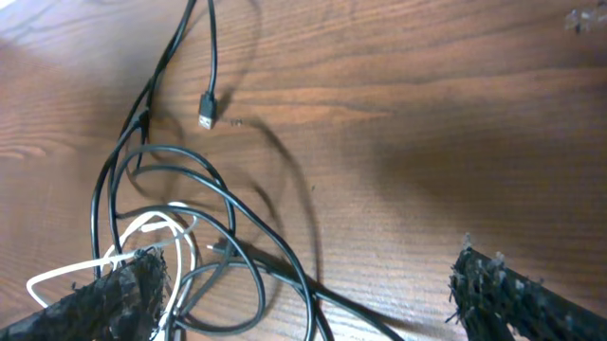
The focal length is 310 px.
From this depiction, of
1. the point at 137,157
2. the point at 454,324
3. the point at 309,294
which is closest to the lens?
the point at 454,324

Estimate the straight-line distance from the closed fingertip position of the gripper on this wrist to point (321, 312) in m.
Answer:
0.12

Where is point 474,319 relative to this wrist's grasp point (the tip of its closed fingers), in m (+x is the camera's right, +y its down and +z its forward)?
(0.049, 0.007, -0.009)

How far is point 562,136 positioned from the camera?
0.531ft

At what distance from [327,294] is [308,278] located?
0.053 ft

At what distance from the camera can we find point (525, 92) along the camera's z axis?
17.5 cm

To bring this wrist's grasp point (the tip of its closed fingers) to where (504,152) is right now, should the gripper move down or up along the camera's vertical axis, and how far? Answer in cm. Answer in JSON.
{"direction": "up", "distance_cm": 4.4}

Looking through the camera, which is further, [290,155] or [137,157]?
[137,157]

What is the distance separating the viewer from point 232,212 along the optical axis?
0.24m

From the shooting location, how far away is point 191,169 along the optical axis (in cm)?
27.9

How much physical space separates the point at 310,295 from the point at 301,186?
0.07m

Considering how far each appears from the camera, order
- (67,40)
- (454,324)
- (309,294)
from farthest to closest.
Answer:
(67,40) > (309,294) > (454,324)

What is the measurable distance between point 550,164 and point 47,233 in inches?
19.06

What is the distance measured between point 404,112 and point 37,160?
478 millimetres

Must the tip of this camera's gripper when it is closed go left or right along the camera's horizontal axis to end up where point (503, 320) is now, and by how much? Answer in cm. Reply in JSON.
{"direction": "right", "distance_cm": 5.2}

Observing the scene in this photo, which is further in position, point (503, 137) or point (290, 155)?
point (290, 155)

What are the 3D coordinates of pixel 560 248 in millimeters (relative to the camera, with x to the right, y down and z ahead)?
(129, 40, 152)

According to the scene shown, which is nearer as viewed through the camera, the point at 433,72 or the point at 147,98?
the point at 433,72

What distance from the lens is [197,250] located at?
10.00 inches

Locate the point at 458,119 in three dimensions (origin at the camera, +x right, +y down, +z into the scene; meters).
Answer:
(0.097, -0.030, 0.187)

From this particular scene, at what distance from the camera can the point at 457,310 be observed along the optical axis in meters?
0.17

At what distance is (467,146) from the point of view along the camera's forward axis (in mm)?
182

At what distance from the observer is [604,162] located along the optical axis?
15.2 centimetres

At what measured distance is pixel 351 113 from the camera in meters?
0.22

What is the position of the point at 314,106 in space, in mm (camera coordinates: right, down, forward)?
(10, -48, 236)

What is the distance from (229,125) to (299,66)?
7.9 centimetres

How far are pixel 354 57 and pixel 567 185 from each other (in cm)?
15.3
